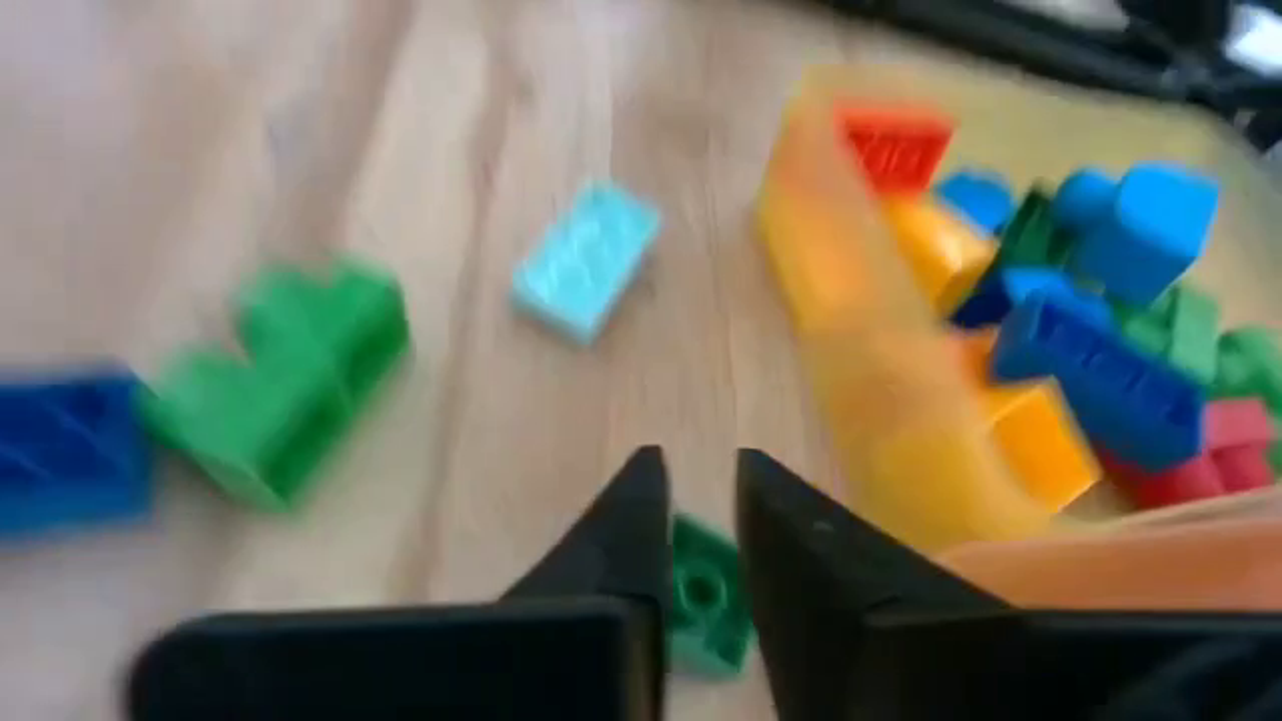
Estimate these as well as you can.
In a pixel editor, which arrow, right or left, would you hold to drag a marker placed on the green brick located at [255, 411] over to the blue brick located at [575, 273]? right
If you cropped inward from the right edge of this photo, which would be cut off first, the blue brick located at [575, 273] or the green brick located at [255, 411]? the blue brick
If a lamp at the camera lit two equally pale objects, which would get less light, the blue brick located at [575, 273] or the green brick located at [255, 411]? the blue brick
